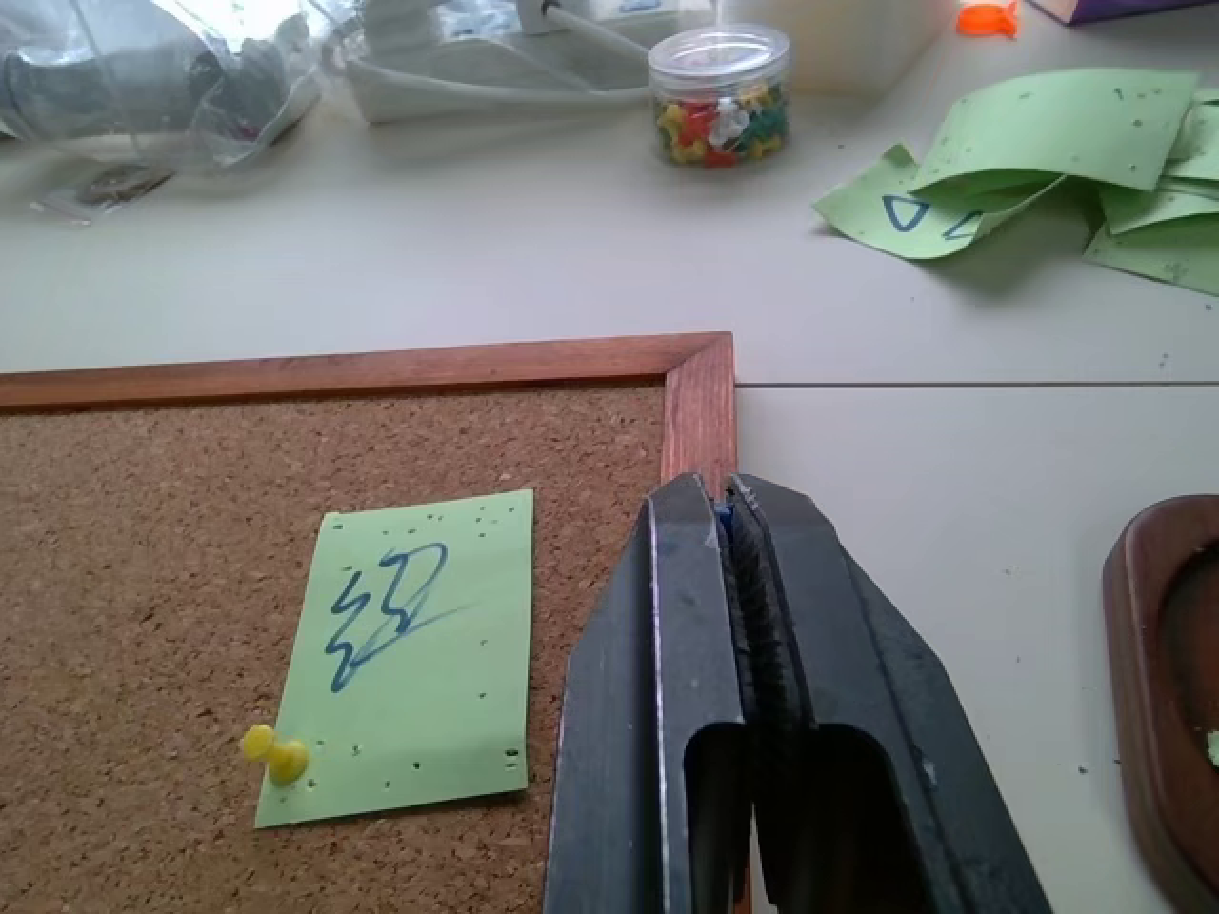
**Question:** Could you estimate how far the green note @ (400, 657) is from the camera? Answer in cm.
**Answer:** 16

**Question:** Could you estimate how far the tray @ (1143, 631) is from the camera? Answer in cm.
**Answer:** 13

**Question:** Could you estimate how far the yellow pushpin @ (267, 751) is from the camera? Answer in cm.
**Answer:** 13

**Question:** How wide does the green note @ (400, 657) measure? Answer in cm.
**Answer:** 5

